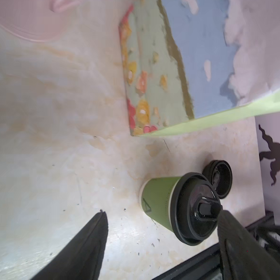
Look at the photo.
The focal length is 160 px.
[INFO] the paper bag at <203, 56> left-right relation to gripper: Right.
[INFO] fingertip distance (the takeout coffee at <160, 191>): 0.15m.
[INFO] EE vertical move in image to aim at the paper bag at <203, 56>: Up.
